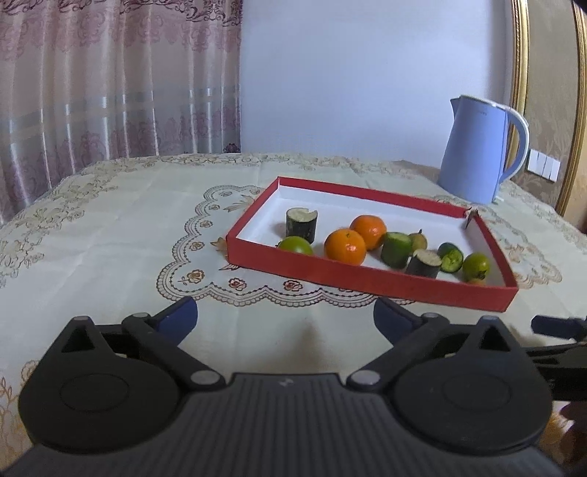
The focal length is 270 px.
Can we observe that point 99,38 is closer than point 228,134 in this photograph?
Yes

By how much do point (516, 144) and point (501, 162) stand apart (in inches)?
19.97

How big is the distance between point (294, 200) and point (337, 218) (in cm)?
7.8

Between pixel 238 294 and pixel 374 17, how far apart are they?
3.883 feet

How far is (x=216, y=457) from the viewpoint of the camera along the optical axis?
0.036 m

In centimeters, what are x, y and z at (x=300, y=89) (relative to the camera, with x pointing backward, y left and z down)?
(-110.2, -5.4, -64.0)

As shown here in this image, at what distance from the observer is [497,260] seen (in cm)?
26.4

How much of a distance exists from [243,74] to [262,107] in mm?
199

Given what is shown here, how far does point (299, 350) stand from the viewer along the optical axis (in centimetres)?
19.3

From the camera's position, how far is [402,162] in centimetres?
69.6

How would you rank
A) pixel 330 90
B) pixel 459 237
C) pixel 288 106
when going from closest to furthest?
pixel 459 237 → pixel 330 90 → pixel 288 106

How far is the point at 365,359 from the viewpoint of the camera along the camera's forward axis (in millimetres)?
187

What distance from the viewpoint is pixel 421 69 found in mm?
871

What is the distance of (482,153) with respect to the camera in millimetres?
457

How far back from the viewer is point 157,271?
0.259 metres

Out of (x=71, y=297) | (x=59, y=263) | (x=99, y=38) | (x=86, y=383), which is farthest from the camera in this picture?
(x=99, y=38)

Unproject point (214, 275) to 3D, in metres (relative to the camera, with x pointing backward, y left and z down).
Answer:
(-0.262, 0.072, 0.041)

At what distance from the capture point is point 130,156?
859 millimetres

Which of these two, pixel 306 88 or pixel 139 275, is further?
pixel 306 88

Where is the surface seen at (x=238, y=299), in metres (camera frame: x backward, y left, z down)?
(-0.237, 0.044, 0.058)

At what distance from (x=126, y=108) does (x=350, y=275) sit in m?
0.931

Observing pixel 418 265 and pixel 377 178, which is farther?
pixel 377 178

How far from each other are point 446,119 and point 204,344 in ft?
3.881
